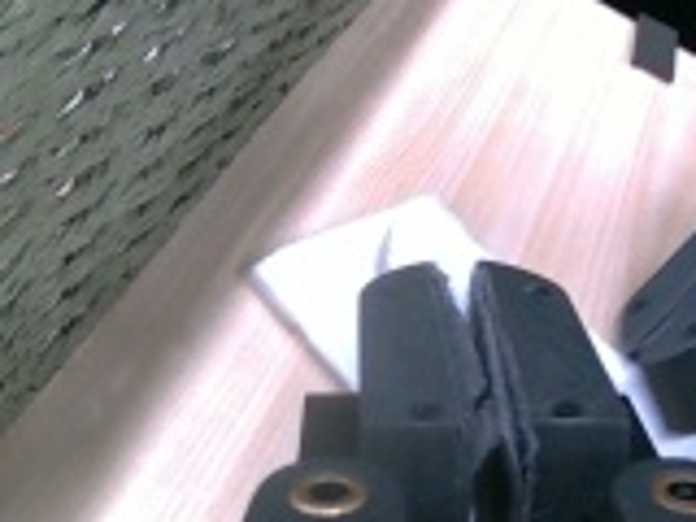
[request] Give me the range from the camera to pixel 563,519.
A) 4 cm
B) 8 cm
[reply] B
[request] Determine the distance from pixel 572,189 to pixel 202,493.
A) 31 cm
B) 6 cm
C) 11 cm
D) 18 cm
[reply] D
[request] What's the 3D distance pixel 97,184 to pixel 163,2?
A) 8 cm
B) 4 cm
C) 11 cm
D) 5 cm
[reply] B
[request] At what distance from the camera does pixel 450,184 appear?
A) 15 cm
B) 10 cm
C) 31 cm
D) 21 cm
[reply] C
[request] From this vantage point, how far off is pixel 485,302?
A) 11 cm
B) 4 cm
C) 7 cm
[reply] A
